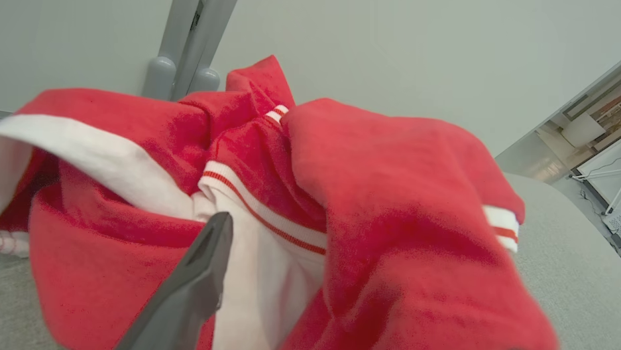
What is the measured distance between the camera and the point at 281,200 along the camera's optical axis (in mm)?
128

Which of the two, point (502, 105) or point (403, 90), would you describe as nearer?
point (403, 90)

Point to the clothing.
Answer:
(389, 222)

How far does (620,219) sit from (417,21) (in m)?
3.117

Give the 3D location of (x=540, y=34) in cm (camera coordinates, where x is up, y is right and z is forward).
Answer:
(28.8, 47.1, 70.5)

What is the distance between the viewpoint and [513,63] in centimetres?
75.0

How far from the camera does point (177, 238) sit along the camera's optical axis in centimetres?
10.9

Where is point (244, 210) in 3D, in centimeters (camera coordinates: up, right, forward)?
(-1.4, -2.6, 12.3)

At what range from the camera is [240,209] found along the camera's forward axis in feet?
0.401

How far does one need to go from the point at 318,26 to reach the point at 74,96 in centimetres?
47.3

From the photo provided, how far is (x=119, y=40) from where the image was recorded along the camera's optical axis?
0.429 m

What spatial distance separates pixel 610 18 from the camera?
733 mm

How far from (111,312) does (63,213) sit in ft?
0.141

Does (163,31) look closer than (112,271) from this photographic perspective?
No

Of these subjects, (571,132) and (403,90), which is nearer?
(403,90)

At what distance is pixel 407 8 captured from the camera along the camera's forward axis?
55.6 centimetres

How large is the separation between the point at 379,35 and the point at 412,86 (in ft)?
0.545

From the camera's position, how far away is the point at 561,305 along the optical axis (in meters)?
0.354
